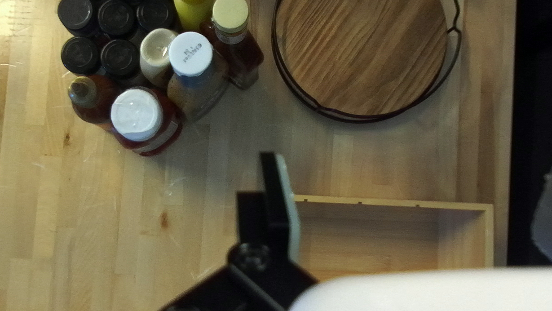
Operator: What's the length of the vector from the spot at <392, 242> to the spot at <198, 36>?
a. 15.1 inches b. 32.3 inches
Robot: a
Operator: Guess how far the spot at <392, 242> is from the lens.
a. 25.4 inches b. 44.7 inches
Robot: a
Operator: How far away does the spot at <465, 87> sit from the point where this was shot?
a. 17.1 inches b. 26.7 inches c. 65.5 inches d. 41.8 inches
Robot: b
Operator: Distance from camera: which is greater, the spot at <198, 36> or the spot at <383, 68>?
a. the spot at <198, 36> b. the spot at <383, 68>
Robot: b
